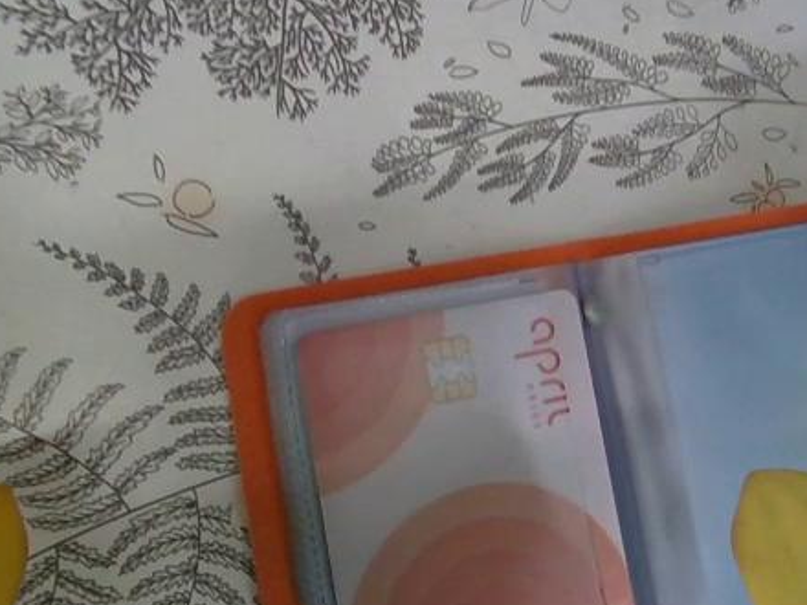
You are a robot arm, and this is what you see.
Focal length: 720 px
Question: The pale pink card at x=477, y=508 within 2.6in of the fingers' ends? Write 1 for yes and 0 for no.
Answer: 1

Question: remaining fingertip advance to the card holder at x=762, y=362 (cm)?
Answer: 5.0cm

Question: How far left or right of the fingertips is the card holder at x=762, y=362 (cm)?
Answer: 7.8cm right

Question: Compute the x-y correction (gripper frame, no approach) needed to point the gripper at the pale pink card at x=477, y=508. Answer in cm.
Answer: 1.9cm right, 2.9cm down

